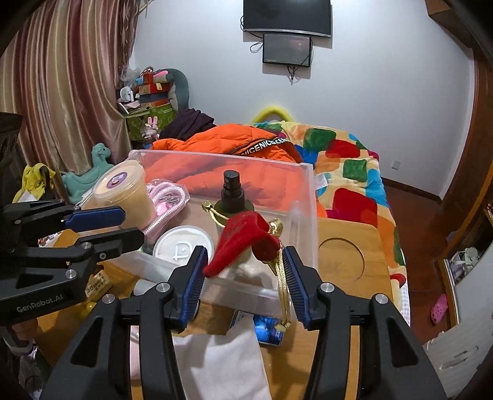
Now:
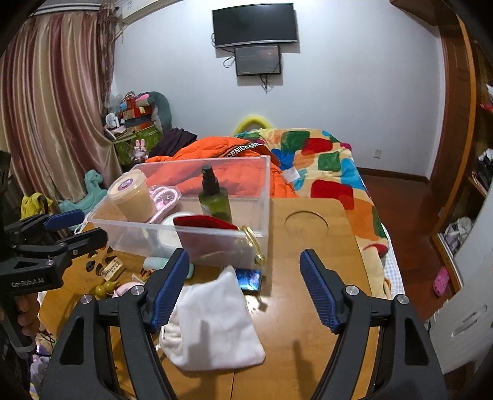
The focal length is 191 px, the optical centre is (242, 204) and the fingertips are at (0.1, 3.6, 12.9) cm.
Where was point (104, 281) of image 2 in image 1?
[86, 300]
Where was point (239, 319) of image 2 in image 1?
[254, 386]
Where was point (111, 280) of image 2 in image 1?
[95, 300]
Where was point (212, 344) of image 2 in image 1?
out of view
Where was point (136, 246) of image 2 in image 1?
[128, 260]
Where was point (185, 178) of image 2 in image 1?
[196, 172]
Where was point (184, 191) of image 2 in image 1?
[194, 190]
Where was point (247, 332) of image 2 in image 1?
[260, 395]
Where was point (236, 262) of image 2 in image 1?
[255, 308]
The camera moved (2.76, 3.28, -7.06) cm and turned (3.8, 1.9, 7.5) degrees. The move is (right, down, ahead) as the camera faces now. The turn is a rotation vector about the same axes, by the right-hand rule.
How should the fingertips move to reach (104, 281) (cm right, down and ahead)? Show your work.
Same point in image 1: (86, 300)
Lens distortion: too large to triangulate
Depth by eye ≈ 21.1 cm
Right of the camera ≈ -20.6 cm
Down from the camera ≈ 11.4 cm
Offset = (right, down, depth) - fingertips = (-20.6, 11.4, 21.1) - (0.1, 3.6, 12.9) = (-20.7, 7.8, 8.2) cm
If I closed now, would that point be between the fingertips? no
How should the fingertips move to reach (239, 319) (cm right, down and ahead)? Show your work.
Same point in image 1: (254, 386)
Lens distortion: too large to triangulate
Depth by eye ≈ 15.8 cm
Right of the camera ≈ -0.3 cm
Down from the camera ≈ 11.0 cm
Offset = (right, down, depth) - fingertips = (-0.3, 11.0, 15.8) - (0.1, 3.6, 12.9) = (-0.4, 7.4, 2.9) cm
If I closed now, would that point be between the fingertips? no
